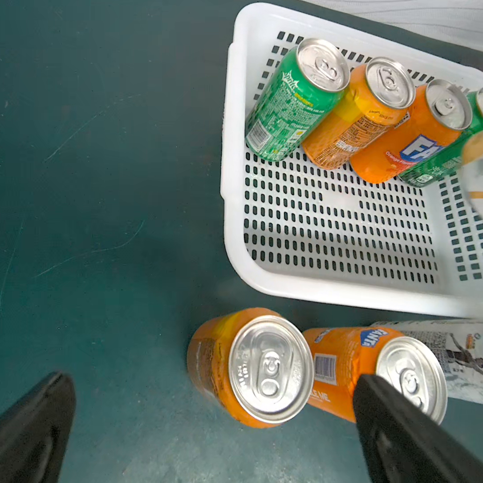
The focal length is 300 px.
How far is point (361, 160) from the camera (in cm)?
35.8
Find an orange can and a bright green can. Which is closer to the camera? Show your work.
Orange can: pixel (250, 365), depth ~ 17.3 cm
Bright green can: pixel (303, 92), depth ~ 25.9 cm
Comparison: 17.3 < 25.9
Answer: orange can
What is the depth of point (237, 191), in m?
0.218
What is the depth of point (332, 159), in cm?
34.4
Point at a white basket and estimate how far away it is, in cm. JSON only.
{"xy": [401, 249], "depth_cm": 36.2}
